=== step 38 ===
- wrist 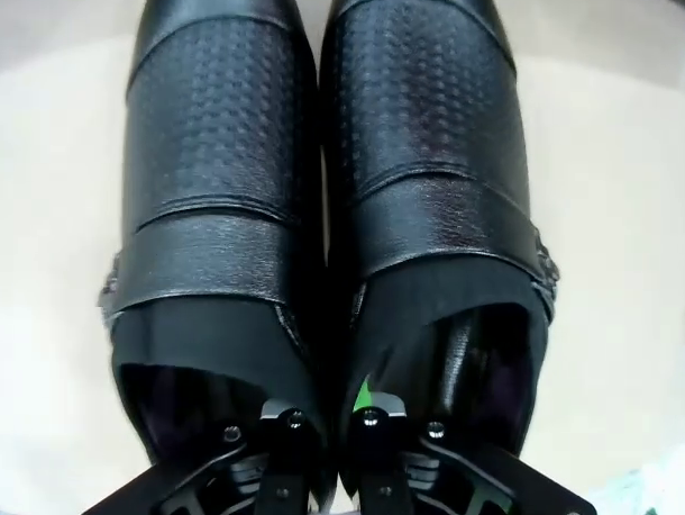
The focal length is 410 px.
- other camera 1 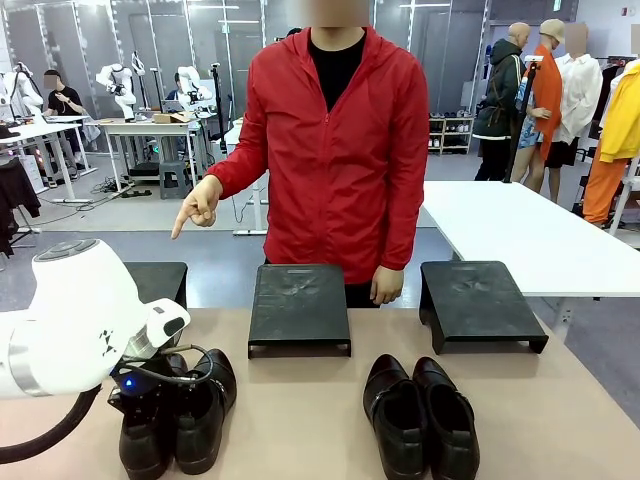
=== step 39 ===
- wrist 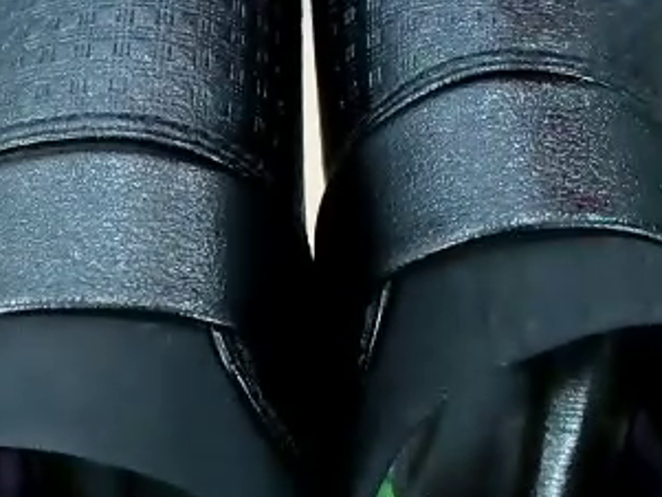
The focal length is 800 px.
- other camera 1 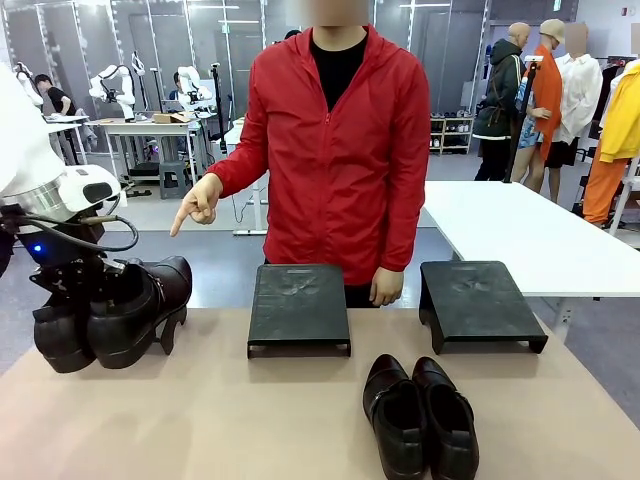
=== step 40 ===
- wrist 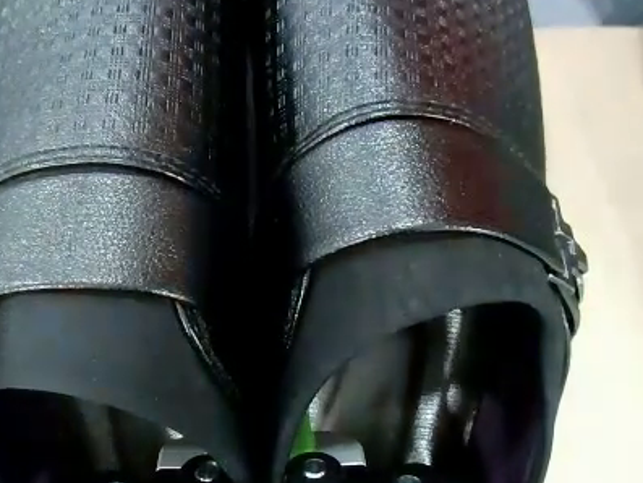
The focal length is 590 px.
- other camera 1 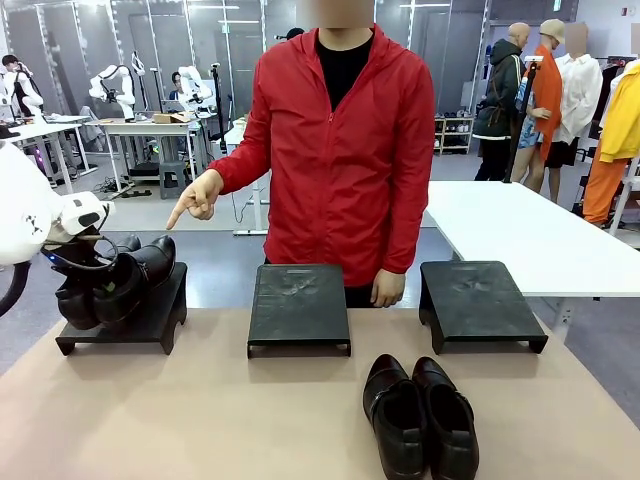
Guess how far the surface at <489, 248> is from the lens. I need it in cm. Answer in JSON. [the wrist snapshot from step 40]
{"result_cm": 10.7}

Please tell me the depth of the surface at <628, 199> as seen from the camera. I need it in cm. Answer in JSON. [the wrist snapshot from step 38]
{"result_cm": 21.6}

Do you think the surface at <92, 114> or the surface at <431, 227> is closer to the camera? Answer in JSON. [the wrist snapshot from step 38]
{"result": "surface at <431, 227>"}

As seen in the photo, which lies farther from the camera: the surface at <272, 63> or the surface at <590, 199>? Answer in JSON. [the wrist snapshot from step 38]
{"result": "surface at <590, 199>"}

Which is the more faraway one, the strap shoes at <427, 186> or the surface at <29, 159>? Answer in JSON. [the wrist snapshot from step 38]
{"result": "surface at <29, 159>"}

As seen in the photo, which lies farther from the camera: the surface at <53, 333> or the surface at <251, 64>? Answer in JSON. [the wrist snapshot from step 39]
{"result": "surface at <251, 64>"}

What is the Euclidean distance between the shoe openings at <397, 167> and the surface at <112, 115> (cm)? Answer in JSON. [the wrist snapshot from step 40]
{"result_cm": 5.8}

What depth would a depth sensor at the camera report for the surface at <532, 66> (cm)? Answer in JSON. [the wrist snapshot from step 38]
{"result_cm": 19.4}

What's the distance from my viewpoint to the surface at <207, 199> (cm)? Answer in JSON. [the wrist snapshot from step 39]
{"result_cm": 10.7}

